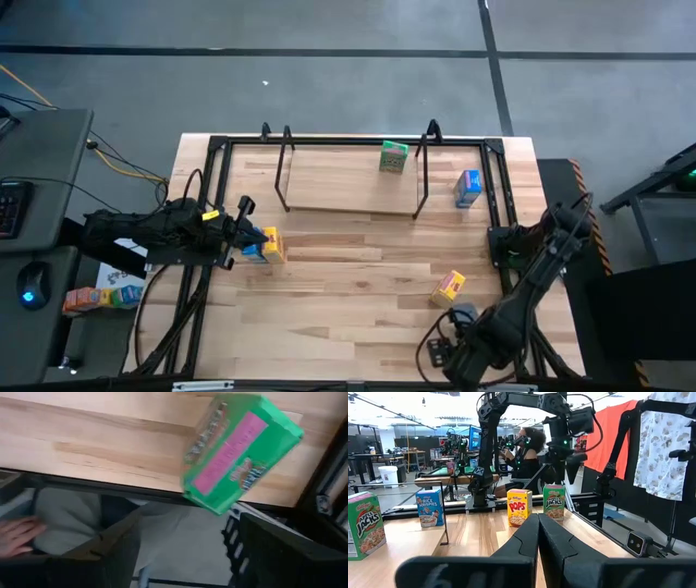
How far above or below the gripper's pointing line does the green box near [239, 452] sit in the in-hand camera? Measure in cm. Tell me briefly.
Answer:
Looks like 3.8cm up.
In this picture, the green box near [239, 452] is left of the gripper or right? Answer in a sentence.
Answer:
For the green box near [239, 452], it's right.
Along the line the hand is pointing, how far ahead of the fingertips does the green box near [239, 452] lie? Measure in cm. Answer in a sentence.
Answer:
The green box near [239, 452] is 1.8cm ahead.
